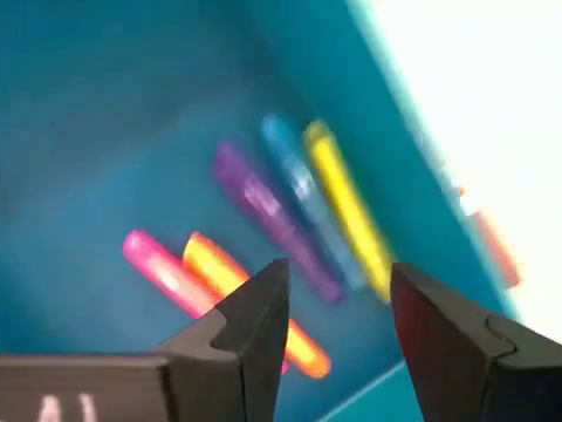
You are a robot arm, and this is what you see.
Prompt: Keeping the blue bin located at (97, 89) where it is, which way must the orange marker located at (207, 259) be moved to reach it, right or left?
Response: left

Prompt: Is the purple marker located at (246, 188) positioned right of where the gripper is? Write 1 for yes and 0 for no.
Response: 0

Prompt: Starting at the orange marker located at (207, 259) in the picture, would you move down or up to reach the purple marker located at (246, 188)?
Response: up

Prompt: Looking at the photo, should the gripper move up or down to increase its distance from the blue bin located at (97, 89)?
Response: down

